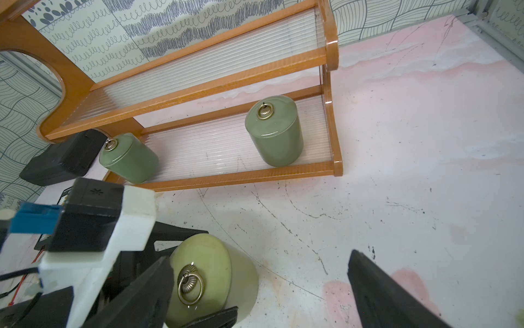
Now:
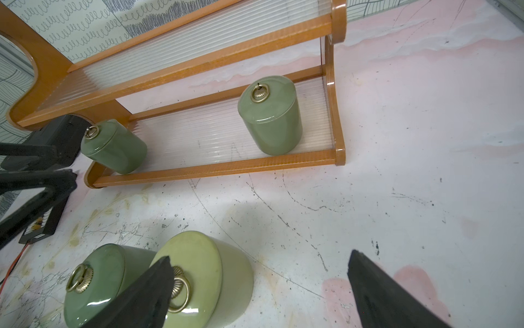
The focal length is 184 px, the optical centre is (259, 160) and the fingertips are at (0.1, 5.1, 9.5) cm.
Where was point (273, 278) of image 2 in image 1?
[277, 281]
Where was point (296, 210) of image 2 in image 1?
[298, 218]
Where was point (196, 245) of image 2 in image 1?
[207, 246]
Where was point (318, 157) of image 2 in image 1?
[318, 169]
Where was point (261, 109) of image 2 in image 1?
[266, 125]
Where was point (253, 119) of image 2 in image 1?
[259, 134]
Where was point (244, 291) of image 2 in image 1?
[250, 292]
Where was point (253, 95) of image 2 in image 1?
[259, 113]
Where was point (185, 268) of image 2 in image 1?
[198, 266]
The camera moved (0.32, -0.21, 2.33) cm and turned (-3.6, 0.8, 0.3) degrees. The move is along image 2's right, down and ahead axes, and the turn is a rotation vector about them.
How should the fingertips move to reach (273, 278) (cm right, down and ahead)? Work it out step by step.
Match in image 1: (277, 281)
Lens distortion: small
Without the rotation = (277, 281) rotated by (3.6, -0.8, -0.3) degrees = (274, 265)
Parallax in y = 265 - 278 = -13 px
Pixels from centre = 265 - 160 = 105 px
Depth = (focal length * move down - pixels from centre * move ahead) / parallax = (184 * (-0.21) - 105 * 2.33) / (-13) = (-38.64 - 244.65) / (-13) = -283.29 / (-13) = 21.8 cm
Right of the camera ~ 1.7 cm
Down from the camera ~ 13.1 cm
From the fingertips = (right, down, depth) - fingertips = (1.7, 13.1, 21.8) - (0.1, 5.1, 9.5) = (1.6, 8.0, 12.3) cm
Between the fingers? no
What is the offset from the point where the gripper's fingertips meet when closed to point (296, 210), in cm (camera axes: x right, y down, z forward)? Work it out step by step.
Match in image 1: (298, 218)
Lens distortion: small
Without the rotation = (298, 218) rotated by (3.6, -0.8, -0.3) degrees = (295, 205)
Parallax in y = 205 - 210 = -5 px, too small to triangulate
Estimated depth ~ 24.5 cm
Right of the camera ~ 5.0 cm
Down from the camera ~ 6.2 cm
From the fingertips = (right, down, depth) - fingertips = (5.0, 6.2, 24.5) - (0.1, 5.1, 9.5) = (4.9, 1.1, 15.0) cm
Between the fingers? no
